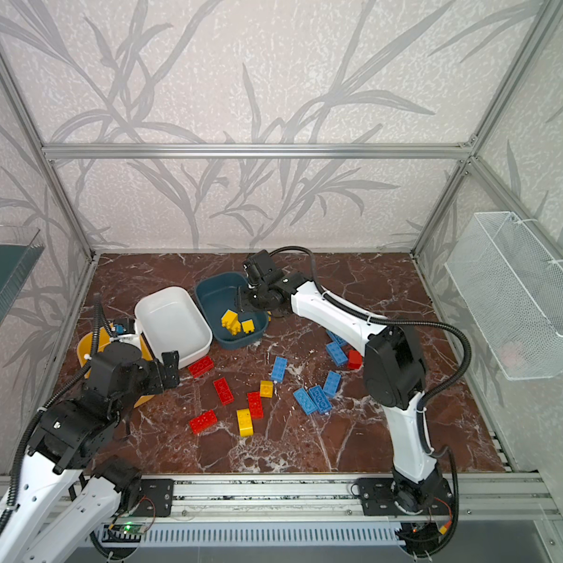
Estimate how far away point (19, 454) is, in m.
0.442
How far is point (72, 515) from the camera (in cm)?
56.8
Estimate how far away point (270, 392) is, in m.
0.898
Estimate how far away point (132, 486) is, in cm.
65.7
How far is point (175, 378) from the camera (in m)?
0.629
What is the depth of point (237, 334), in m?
1.008
